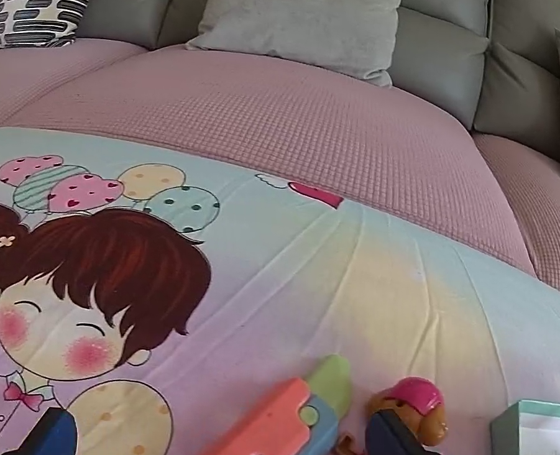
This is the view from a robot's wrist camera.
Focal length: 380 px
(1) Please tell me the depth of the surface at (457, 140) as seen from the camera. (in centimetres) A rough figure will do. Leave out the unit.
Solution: 62
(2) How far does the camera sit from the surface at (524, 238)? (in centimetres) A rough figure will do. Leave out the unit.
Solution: 48
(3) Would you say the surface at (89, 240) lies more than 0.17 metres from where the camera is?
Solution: yep
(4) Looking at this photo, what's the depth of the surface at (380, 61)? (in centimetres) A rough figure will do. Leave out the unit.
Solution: 70
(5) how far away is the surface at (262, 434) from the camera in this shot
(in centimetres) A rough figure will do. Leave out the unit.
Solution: 16
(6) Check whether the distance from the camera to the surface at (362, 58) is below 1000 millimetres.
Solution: yep
